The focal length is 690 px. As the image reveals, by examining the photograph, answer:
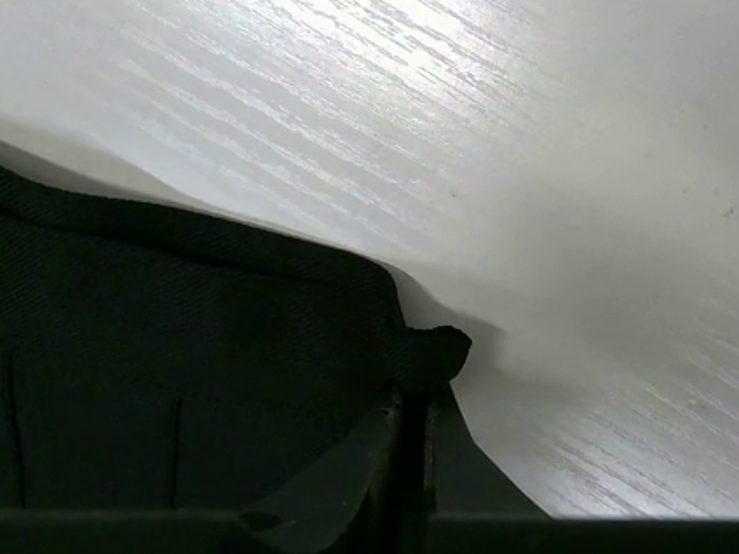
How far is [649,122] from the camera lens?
0.121m

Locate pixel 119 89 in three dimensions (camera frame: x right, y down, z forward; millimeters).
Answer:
(-52, -39, 150)

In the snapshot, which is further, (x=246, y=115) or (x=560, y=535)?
(x=246, y=115)

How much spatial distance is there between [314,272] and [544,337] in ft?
0.164

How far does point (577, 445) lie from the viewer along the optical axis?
0.143 meters

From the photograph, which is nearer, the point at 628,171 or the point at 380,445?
the point at 380,445

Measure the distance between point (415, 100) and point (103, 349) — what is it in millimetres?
90

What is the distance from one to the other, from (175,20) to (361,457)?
96 millimetres

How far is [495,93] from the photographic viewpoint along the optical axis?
12.8 cm

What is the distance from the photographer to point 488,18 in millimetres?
124

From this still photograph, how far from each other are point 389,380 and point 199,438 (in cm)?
5.0

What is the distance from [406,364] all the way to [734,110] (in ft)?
0.261

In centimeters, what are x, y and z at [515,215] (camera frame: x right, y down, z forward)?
(2.9, -1.2, 13.3)

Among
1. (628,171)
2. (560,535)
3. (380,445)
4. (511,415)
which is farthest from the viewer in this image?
(511,415)

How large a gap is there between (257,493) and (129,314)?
5.0 centimetres

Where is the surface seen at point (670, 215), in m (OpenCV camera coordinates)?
(0.057, -0.012, 0.125)

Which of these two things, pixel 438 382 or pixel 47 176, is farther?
pixel 47 176

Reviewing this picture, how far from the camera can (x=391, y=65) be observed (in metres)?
0.132

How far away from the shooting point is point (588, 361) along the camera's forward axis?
0.451 ft

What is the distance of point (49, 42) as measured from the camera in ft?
0.496

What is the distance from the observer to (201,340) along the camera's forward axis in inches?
6.08

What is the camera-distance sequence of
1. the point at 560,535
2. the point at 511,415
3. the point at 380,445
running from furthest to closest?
the point at 511,415 > the point at 380,445 > the point at 560,535

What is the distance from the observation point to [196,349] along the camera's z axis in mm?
155
